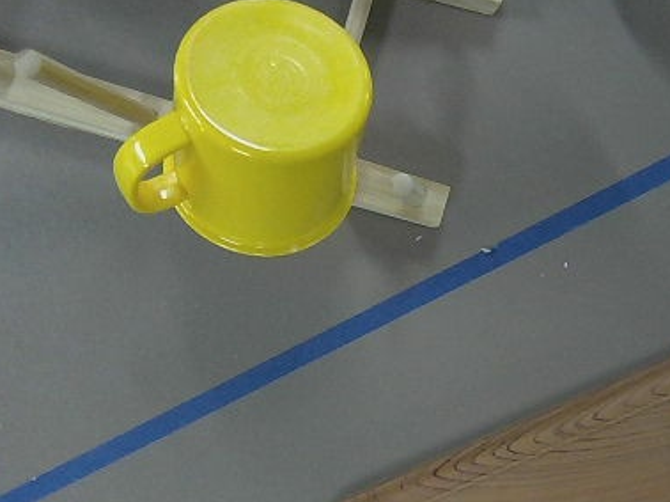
How wide is the yellow cup at 256,142, for grasping purposes? Tell me briefly. 6.7 cm or so.
I'm curious how long the yellow cup at 256,142 is. Tell me briefly. Roughly 9.4 cm.
